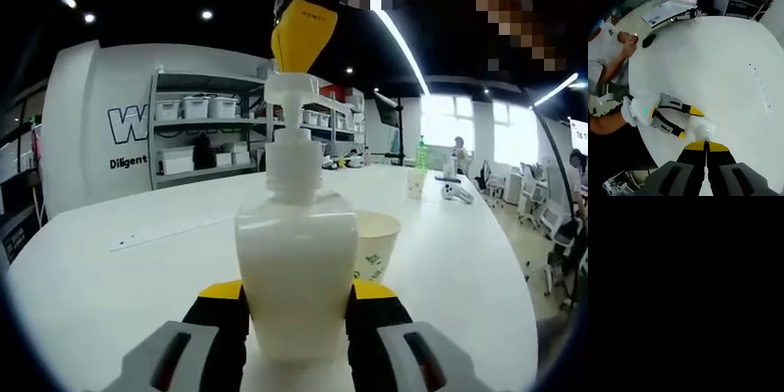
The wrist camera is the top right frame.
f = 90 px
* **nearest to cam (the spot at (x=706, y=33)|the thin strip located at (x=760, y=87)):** the thin strip located at (x=760, y=87)
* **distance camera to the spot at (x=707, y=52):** 33.9 cm
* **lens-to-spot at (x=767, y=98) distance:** 27.3 cm
